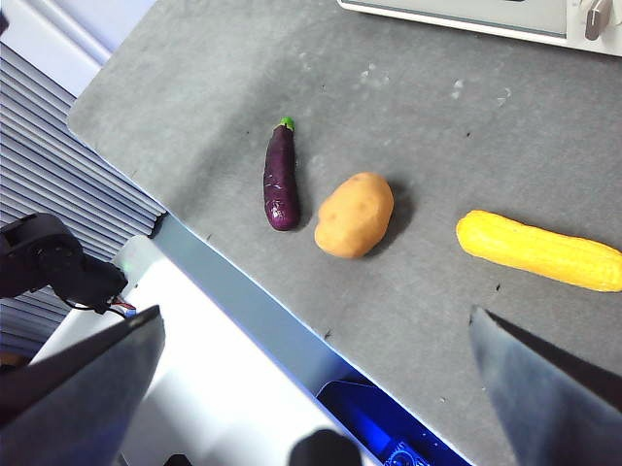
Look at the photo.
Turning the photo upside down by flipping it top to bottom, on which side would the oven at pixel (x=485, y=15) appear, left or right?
right
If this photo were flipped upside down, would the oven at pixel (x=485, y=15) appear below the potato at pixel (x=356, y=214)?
yes
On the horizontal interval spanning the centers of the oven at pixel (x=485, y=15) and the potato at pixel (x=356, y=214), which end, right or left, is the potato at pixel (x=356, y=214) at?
left
